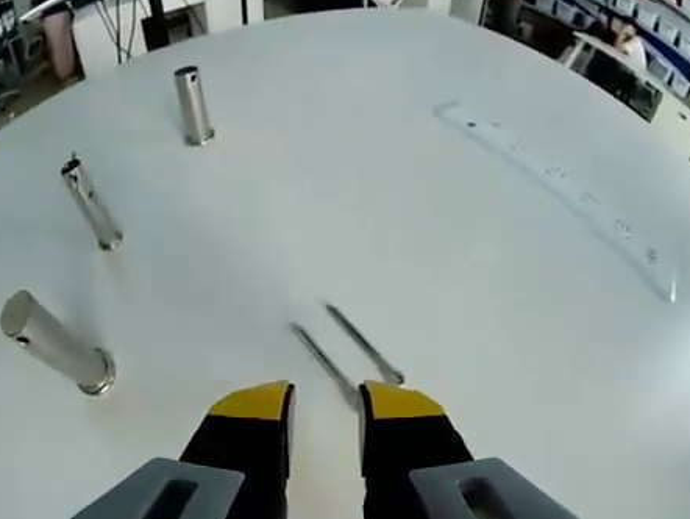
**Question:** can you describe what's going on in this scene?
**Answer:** a gripper is reaching over a big white table with two thin metal pins lying close to its fingers. three shiny metal cylinders stand off to the left, and a long clear strip lies on the right. there's a cluttered room with a person in the background.

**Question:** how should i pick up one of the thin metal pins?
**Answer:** pinch it gently across its middle

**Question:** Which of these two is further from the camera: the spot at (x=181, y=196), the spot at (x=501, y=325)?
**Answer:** The spot at (x=181, y=196)

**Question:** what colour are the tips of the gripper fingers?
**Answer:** the gripper fingertips are yellow.

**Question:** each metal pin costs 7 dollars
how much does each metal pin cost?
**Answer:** 7 dollars

